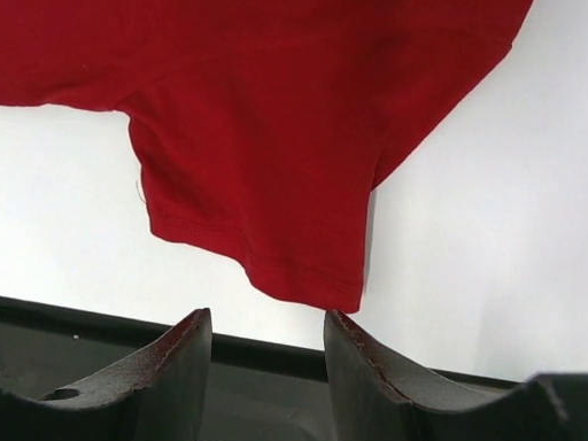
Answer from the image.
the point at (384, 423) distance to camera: 75 mm.
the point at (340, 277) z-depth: 277 mm.
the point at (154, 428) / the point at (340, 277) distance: 206 mm.
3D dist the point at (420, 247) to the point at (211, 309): 182 mm.
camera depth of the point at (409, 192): 276 mm.
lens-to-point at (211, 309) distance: 372 mm.
